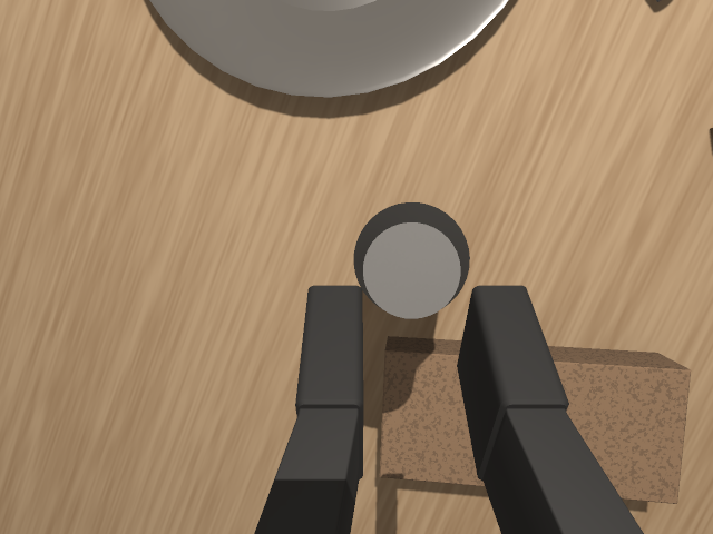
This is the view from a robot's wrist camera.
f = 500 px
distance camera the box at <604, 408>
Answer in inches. It's 10.2 in away.
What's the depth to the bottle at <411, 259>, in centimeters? Looks like 15.4 cm.
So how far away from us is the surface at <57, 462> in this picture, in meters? Roughly 0.337 m from the viewpoint.
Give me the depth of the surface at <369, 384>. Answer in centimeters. Approximately 30.9 cm.
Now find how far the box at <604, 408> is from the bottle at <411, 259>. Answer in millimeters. 171 mm or so.
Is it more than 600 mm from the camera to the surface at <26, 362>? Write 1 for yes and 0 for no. 0
